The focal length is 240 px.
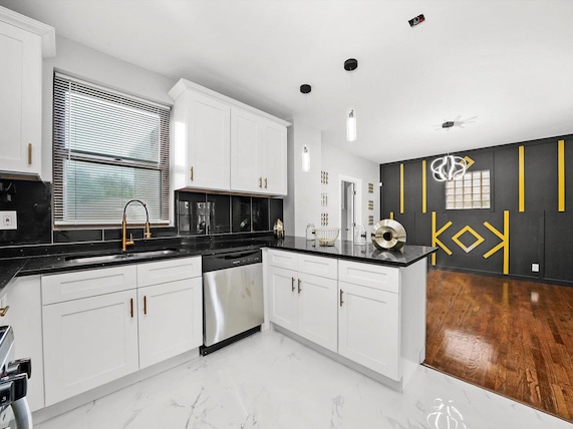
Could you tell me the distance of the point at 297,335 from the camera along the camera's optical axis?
2.33 meters

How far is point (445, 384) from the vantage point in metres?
1.73

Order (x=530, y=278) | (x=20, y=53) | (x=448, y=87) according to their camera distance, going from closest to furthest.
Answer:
(x=20, y=53)
(x=448, y=87)
(x=530, y=278)

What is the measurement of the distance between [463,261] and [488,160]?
83.3 inches

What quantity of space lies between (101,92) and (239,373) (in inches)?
103

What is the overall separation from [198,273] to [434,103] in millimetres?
3292

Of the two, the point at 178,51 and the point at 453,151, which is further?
the point at 453,151

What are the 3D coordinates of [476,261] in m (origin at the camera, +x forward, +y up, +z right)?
(4.91, -0.96, 3.91)

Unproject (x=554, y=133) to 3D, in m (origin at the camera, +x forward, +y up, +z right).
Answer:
(3.97, 1.36, 4.52)

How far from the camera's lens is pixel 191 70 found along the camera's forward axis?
2.38 meters

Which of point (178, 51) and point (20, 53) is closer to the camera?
point (20, 53)

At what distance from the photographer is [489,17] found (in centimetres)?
168

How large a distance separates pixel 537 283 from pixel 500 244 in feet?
2.75

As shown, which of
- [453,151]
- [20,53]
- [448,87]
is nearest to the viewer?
[20,53]

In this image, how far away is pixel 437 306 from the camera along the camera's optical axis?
3.22 m

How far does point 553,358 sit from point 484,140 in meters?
3.75

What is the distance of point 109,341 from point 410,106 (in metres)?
3.81

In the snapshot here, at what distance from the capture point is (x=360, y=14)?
66.3 inches

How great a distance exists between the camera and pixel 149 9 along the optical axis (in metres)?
1.69

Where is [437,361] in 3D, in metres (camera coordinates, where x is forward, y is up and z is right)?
(2.02, -1.24, 1.27)

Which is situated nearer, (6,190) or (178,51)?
(6,190)

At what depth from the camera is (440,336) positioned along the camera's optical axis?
242 centimetres

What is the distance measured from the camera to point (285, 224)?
351cm
